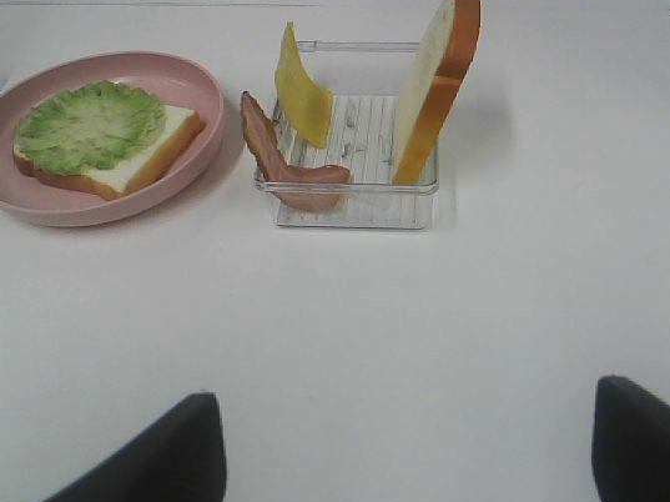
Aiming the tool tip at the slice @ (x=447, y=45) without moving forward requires 0.039 m right and 0.060 m up.
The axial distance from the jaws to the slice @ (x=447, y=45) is 0.344 m.
